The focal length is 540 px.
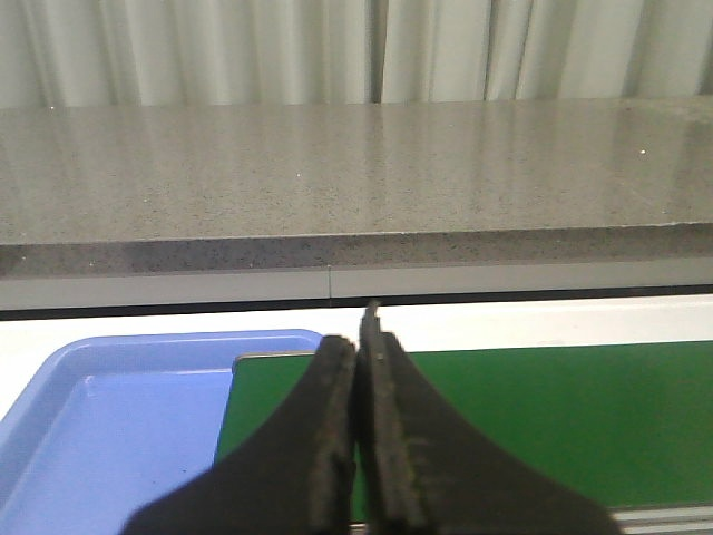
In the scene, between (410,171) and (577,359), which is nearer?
(577,359)

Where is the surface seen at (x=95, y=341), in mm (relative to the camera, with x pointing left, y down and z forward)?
(250, 94, 524)

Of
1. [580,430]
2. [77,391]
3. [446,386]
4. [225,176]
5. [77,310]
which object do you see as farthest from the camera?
[225,176]

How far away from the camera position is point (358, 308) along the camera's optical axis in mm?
637

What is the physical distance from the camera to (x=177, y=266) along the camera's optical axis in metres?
0.597

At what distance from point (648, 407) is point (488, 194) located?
0.347 metres

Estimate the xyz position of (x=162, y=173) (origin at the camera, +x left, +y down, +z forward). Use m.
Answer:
(0.276, -0.098, 0.775)

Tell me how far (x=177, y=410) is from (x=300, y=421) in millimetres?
446

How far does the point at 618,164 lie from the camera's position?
757 millimetres

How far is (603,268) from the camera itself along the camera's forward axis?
0.623 meters

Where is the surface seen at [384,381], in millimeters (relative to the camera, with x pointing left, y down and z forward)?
(-5, 24, 94)

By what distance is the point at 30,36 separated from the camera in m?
1.104

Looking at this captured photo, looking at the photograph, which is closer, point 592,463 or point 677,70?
point 592,463

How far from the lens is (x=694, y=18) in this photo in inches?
45.19

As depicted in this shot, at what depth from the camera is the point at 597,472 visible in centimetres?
34.1

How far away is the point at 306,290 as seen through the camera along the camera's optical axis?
0.625 metres

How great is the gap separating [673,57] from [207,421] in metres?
1.224

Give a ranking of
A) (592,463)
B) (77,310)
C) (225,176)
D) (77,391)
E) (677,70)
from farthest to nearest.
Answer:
(677,70) > (225,176) > (77,310) > (77,391) > (592,463)

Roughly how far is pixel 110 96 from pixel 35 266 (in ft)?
2.330

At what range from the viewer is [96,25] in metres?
1.110

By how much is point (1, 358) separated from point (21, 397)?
12.7 cm

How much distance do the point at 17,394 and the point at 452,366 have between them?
0.398 meters

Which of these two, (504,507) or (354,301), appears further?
(354,301)
